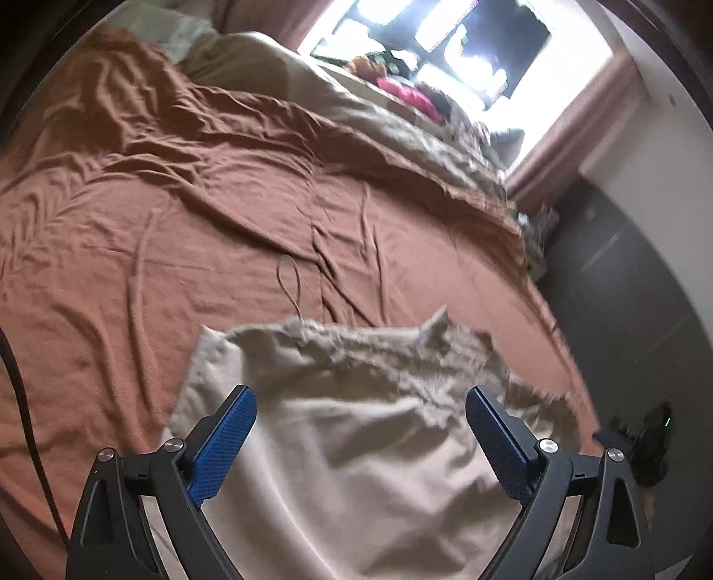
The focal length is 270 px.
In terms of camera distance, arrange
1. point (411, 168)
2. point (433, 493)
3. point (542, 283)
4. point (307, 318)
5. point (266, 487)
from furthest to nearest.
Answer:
point (542, 283) → point (411, 168) → point (307, 318) → point (433, 493) → point (266, 487)

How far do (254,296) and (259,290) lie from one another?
0.011 meters

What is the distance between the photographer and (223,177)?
0.378 metres

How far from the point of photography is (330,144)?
0.595 m

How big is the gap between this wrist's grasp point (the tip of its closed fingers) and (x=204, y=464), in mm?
83

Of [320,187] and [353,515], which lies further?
[320,187]

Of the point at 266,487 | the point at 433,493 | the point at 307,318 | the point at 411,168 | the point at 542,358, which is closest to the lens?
the point at 266,487

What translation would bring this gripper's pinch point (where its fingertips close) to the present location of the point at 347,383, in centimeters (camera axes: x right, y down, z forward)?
(-1.0, 3.4, 11.6)

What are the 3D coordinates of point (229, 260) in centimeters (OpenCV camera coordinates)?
(-15.1, -5.6, 28.9)

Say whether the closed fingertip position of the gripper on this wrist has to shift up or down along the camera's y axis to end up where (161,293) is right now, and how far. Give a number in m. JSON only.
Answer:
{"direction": "up", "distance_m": 0.050}

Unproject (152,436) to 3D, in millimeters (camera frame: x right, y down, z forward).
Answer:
(-154, 94, 143)

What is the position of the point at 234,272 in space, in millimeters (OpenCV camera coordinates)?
(-140, -41, 283)

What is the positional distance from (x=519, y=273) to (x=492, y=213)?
22.6 cm

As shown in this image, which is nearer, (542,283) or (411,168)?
(411,168)

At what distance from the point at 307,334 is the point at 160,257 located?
0.623 feet

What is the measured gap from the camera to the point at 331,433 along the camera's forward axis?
21.7 centimetres

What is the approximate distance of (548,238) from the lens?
1.620 meters

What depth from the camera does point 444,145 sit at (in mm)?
972

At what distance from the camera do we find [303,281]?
331 mm

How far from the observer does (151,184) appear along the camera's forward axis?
286 millimetres

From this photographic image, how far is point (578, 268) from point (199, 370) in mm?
2018

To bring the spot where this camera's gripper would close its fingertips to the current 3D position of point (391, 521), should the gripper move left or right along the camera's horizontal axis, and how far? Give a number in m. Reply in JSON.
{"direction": "right", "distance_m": 0.028}

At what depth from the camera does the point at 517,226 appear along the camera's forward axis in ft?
2.944

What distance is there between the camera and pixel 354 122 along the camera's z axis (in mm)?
758

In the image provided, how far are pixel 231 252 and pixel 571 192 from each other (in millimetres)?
2243

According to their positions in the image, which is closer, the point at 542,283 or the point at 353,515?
the point at 353,515

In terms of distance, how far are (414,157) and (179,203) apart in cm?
79.4
